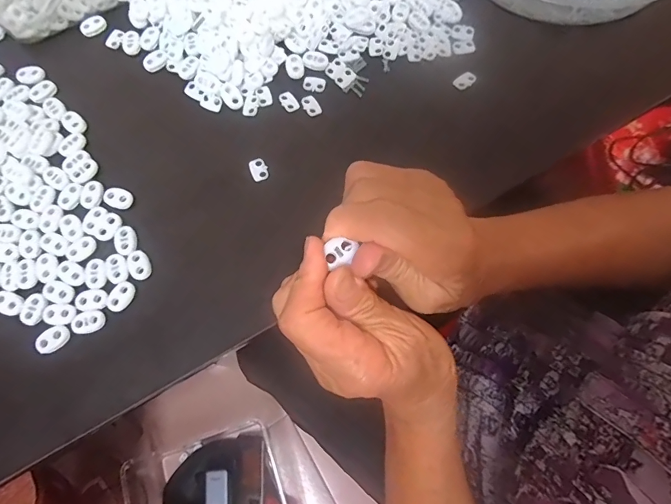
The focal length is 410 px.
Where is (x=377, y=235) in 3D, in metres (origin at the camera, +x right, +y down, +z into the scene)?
(0.020, -0.008, 0.196)

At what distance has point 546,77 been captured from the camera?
37.6cm

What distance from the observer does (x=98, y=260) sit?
0.295 metres

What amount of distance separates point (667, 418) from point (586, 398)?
51 millimetres

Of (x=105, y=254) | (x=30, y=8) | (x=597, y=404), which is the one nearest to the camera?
(x=597, y=404)

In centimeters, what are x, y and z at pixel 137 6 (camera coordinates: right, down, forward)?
(-17.6, -21.8, 35.5)

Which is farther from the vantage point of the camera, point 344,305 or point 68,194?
point 68,194

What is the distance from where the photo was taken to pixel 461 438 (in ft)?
1.136

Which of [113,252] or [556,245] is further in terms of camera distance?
[113,252]

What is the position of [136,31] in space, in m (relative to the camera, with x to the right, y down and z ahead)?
(-0.177, -0.196, 0.355)

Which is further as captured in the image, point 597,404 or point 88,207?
point 88,207

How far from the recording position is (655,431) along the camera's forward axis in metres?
0.216

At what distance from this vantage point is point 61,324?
0.280 metres

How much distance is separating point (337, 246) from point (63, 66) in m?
0.318

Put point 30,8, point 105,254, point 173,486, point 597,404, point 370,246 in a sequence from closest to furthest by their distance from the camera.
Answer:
point 370,246 → point 597,404 → point 105,254 → point 30,8 → point 173,486

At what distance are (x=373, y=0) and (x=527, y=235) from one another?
0.814ft

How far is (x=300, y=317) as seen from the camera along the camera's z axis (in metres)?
0.189

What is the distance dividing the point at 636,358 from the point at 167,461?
0.975 metres

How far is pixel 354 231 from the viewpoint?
20.2 centimetres

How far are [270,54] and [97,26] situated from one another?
0.532 feet

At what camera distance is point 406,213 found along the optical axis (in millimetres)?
196

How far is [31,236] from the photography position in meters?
0.298

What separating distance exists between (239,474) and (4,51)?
2.898 feet
